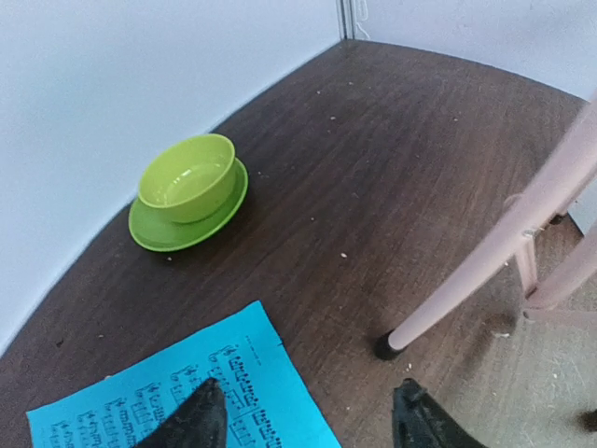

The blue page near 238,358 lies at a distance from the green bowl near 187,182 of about 22 cm.
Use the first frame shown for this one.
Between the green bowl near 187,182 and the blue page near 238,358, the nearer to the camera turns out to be the blue page.
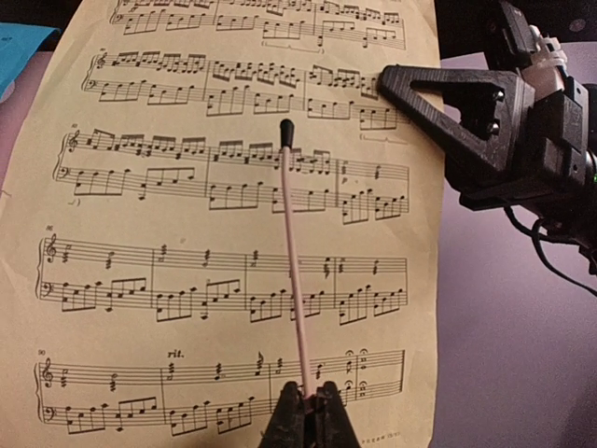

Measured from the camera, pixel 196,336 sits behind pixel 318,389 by 3 cm.
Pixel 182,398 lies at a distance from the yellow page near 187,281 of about 5 cm.
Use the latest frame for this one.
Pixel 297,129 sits 14 cm from the camera.
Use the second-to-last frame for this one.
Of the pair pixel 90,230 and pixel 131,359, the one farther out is pixel 90,230.
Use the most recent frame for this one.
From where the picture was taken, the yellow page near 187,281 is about 12 cm away.
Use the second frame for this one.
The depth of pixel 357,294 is 14 cm.
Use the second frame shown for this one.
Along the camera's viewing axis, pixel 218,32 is 13 cm out.
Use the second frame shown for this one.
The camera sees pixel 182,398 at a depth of 11 cm.
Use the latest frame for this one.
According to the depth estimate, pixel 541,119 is 12 cm from the camera.
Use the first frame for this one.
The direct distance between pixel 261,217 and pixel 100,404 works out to 25 cm.
